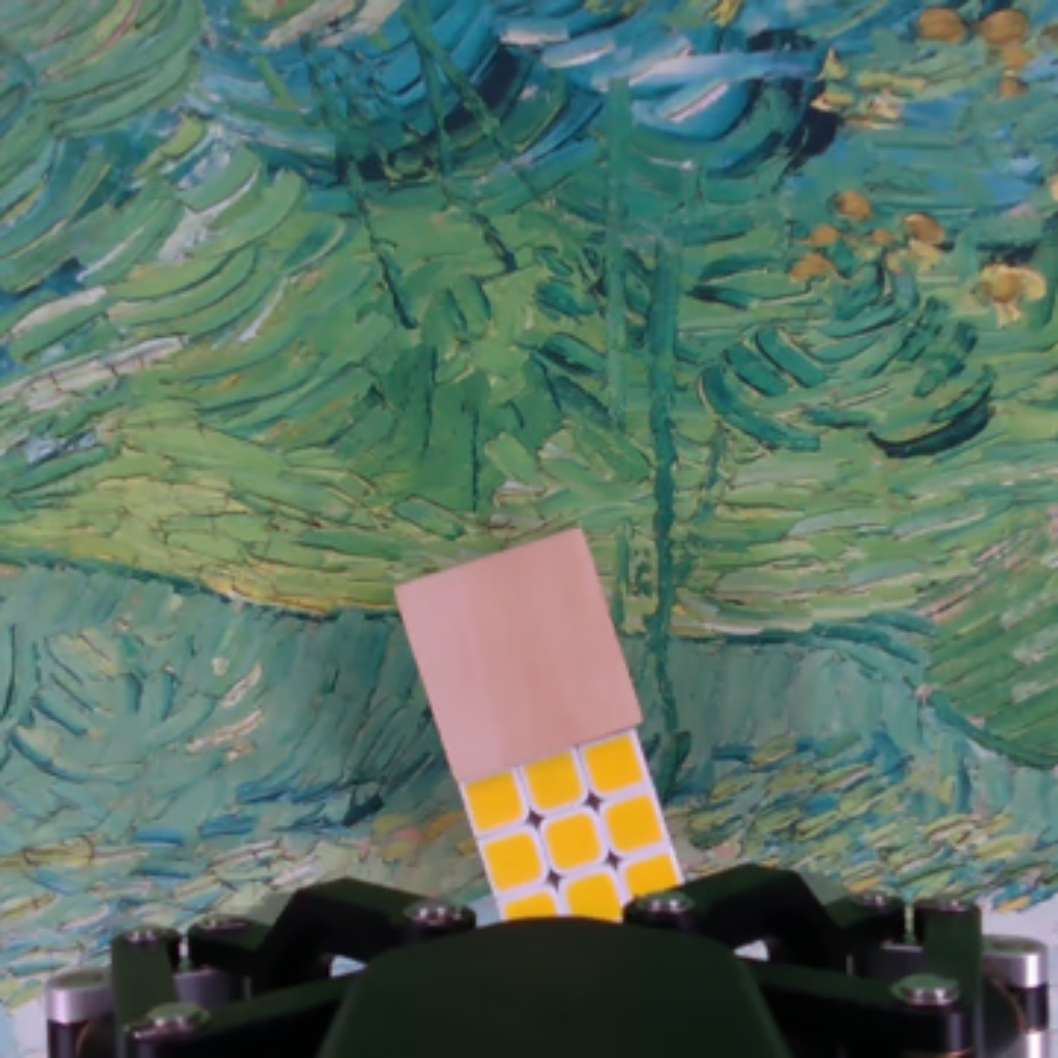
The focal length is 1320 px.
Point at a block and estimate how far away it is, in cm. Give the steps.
Position in the image: (518, 648)
Opposite edges: (488, 559), (551, 755)
Span in the image = sqrt((551 - 488)^2 + (755 - 559)^2) = 206 px
Actual span: about 6.1 cm
Distance = focal length * actual span / span in the image = 1320 * 6.1 / 206 = 39.1 cm
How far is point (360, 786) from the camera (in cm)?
44.8
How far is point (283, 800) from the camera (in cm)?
44.8
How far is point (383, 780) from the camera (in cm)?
44.8
